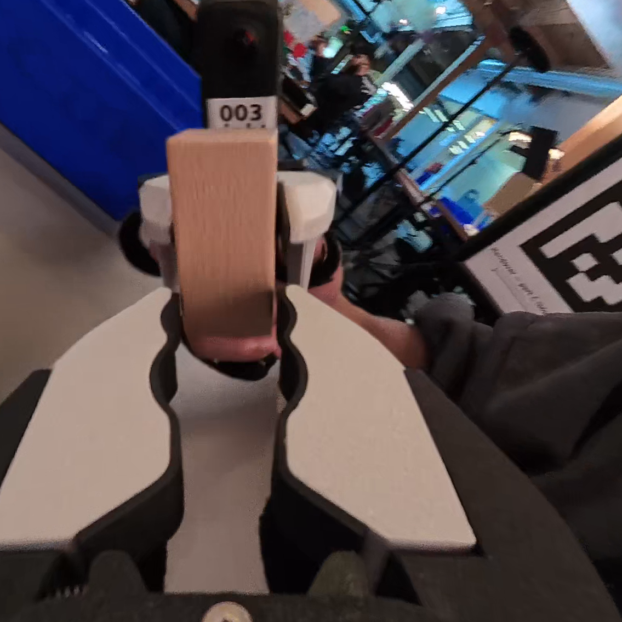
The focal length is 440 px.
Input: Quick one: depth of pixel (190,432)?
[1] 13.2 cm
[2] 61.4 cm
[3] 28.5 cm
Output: [3]
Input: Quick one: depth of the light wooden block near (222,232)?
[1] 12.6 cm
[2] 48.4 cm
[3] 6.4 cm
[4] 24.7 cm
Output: [1]
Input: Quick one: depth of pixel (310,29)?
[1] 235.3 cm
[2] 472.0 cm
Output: [1]
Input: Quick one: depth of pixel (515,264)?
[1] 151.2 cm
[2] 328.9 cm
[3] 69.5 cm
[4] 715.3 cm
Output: [3]
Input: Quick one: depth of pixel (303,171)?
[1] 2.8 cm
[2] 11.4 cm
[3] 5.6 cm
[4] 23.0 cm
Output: [4]
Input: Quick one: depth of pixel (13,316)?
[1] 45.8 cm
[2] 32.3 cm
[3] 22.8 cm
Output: [3]
